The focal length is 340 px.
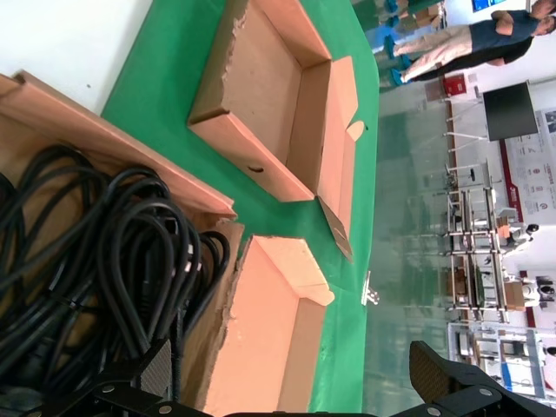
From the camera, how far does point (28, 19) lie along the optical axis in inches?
9.23

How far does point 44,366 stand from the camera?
0.186 meters

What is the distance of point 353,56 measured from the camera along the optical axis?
767 millimetres

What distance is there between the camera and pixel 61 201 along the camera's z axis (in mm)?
230

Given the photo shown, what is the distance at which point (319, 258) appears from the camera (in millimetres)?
518

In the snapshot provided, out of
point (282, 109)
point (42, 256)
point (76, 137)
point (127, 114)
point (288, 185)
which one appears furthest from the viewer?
point (282, 109)

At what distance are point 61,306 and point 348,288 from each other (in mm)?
468

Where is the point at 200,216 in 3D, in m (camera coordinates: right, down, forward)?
(-0.073, 0.007, 0.315)

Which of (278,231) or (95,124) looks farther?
(278,231)

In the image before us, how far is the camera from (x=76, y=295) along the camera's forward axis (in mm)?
201

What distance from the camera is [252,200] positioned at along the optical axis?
40.3 centimetres

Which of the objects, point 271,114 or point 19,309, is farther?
point 271,114

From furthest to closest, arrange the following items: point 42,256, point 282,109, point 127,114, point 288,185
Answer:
1. point 282,109
2. point 288,185
3. point 127,114
4. point 42,256

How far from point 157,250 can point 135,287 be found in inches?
1.10

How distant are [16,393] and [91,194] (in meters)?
0.129

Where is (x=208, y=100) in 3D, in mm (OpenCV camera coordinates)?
(-66, -102, 318)

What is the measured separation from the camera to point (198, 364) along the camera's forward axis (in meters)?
0.271

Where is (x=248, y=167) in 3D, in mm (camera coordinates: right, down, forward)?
(-35, -47, 380)

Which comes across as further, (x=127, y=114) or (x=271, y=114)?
(x=271, y=114)

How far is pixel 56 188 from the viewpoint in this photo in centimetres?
22.8

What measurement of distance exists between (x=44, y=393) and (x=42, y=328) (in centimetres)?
3.4

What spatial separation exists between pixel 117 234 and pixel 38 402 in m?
0.093

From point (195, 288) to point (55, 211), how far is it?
0.118 meters
